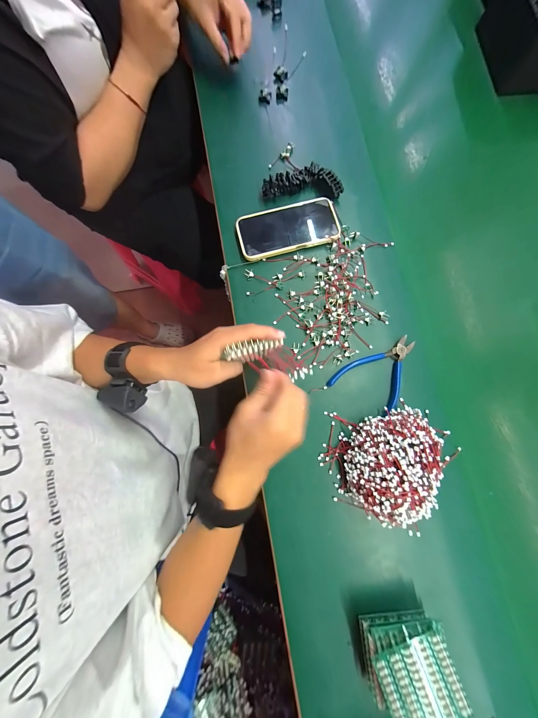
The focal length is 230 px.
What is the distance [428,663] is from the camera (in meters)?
0.273

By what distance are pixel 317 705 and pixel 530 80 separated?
1136 millimetres

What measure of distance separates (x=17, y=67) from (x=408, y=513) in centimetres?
75.2

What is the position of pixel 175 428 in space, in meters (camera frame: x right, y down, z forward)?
(-0.187, 0.138, 0.468)

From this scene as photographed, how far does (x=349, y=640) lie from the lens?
321 mm

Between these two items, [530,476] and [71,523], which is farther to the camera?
[530,476]

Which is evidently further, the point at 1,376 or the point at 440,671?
the point at 440,671

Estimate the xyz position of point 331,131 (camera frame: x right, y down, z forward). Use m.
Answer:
(0.145, -0.524, 0.542)

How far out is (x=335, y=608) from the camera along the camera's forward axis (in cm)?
33.8

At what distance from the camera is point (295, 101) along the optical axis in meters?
0.480

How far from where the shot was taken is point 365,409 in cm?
36.9

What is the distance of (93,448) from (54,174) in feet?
1.521

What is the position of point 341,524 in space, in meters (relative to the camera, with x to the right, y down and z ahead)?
(0.107, 0.245, 0.348)

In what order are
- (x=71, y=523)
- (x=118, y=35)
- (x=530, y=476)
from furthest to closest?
(x=530, y=476) → (x=118, y=35) → (x=71, y=523)

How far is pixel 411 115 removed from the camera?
2.674ft

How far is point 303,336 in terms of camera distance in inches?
15.06

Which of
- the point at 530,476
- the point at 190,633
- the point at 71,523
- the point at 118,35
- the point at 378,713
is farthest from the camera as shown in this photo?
the point at 530,476

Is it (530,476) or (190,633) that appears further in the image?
(530,476)

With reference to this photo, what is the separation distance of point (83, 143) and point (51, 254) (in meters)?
0.206

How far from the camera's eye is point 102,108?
404mm

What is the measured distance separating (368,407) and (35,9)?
0.710 meters

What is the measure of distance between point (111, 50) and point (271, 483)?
2.411ft

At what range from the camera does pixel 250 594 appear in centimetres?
65.6
